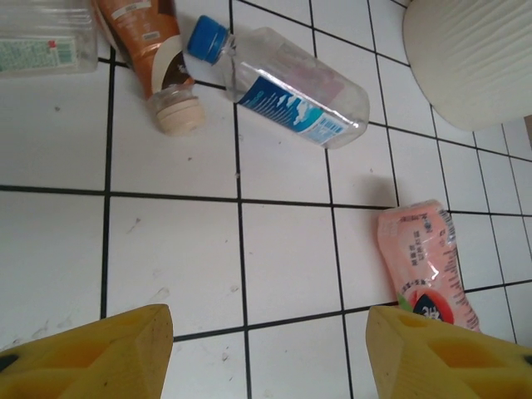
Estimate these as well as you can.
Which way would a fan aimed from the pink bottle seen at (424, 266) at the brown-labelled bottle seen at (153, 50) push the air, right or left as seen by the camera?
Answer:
left
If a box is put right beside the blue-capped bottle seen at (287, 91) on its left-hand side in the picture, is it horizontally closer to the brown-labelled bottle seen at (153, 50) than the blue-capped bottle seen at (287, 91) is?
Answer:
yes
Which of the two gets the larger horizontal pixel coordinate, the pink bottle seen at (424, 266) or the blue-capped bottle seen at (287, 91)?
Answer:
the pink bottle
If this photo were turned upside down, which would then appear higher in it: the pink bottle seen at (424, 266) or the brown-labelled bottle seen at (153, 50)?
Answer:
the pink bottle
